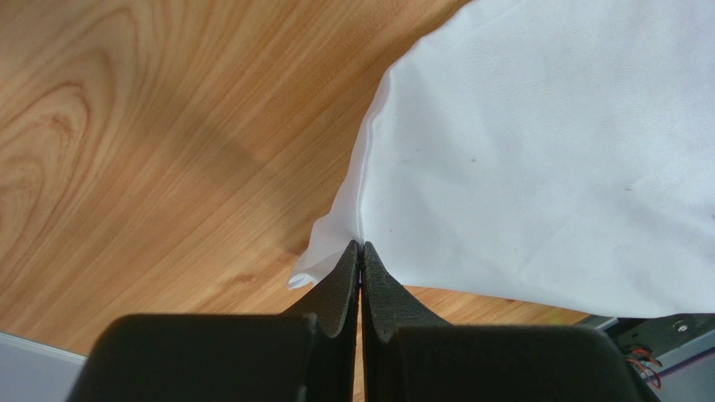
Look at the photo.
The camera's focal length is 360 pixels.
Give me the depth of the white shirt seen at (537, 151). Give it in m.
0.180 meters
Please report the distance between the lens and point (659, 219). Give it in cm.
20.3 centimeters
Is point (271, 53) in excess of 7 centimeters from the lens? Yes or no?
yes
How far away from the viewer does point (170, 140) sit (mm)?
158 millimeters
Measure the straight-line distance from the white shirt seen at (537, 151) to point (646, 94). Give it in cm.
5.3 centimeters
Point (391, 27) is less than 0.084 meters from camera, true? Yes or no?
no
